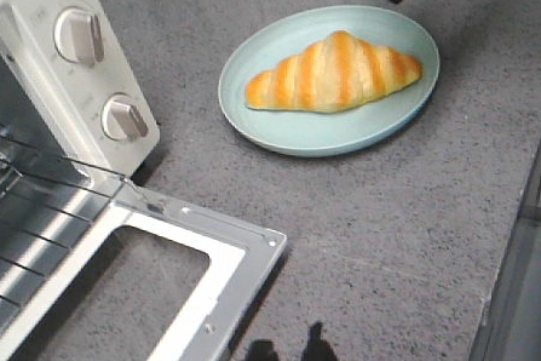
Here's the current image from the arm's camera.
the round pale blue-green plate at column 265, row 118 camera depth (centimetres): 54.2
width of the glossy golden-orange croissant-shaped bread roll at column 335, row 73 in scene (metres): 0.065
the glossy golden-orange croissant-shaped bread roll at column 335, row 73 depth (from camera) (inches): 19.9
